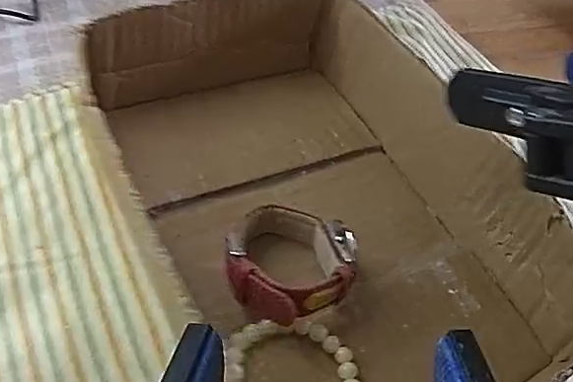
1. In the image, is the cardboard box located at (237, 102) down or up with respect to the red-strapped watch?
up
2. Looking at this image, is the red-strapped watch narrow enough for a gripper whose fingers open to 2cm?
No.
